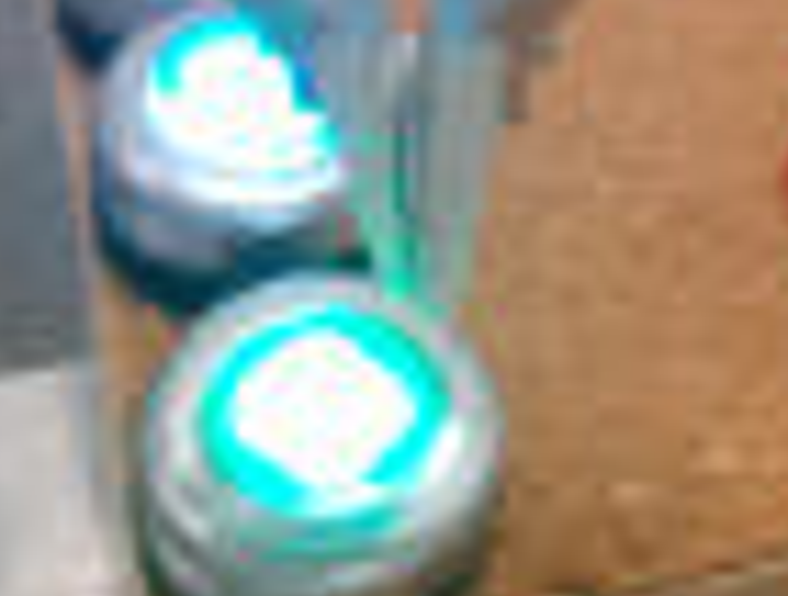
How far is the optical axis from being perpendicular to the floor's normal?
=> 55°
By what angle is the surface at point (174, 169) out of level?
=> 27°
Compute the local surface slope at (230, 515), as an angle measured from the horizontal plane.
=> 26°
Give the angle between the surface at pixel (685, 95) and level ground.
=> 0°
